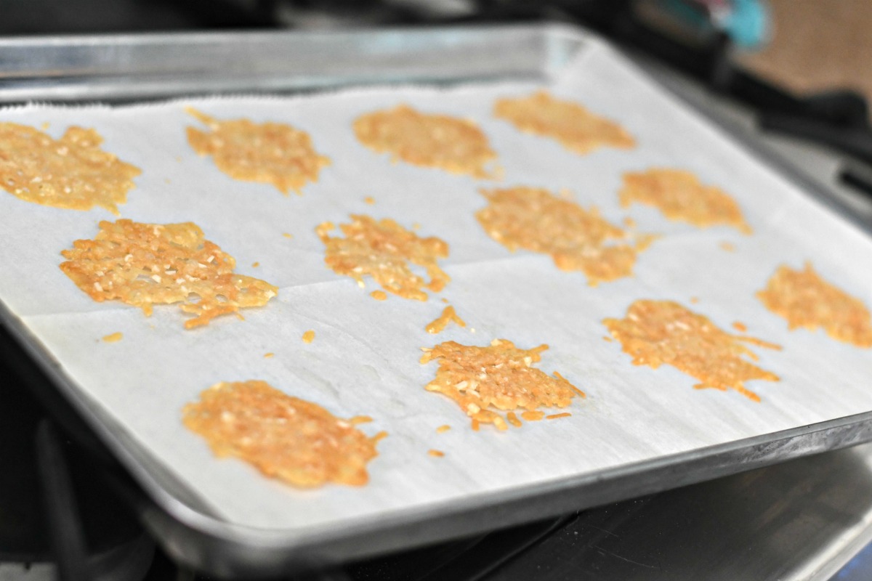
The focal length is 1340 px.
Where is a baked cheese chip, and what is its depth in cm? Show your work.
Pixel: (161, 270)
Opposite edges: (64, 251), (276, 293)
Span in pixels = √((276 − 64)² + (293 − 251)²) = 216 px
Real span ≈ 8.0 cm
Distance from the camera = focal length × real span / span in pixels = 1340 × 8.0 / 216 = 49.6 cm
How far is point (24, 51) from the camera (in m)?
0.574
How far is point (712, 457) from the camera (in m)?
0.464
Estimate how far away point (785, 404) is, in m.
0.544
